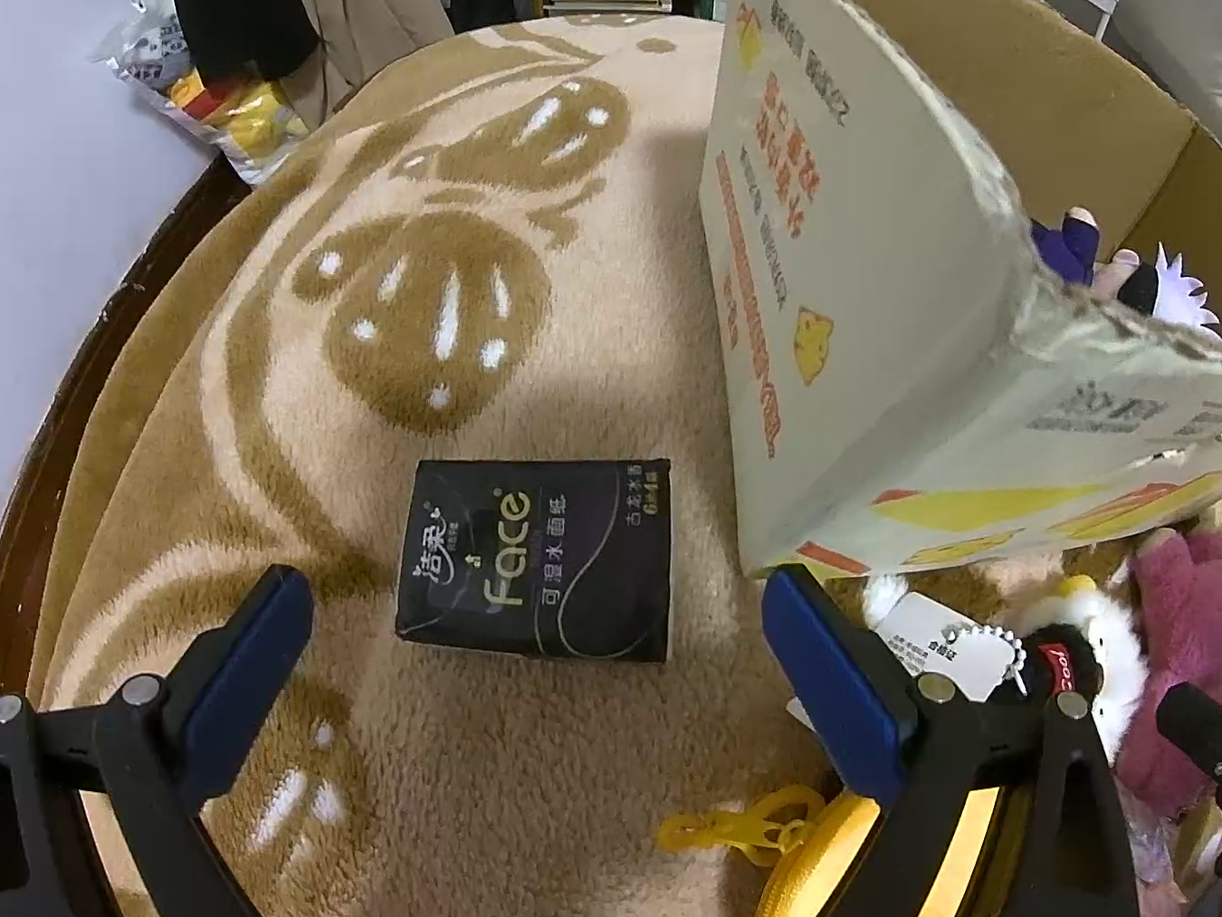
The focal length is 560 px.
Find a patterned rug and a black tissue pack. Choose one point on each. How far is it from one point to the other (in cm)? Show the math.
Patterned rug: at (455, 817), depth ≈ 11.5 cm
Black tissue pack: at (537, 559), depth ≈ 12.2 cm
Difference across the image ≈ 7.5 cm
Depth difference = 12.2 - 11.5 = 0.7 cm
Distance = √(difference across the image² + depth difference²) = √(7.5² + 0.7²) = 7.5 cm
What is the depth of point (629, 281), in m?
0.19
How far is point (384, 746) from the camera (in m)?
0.13
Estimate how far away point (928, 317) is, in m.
0.05
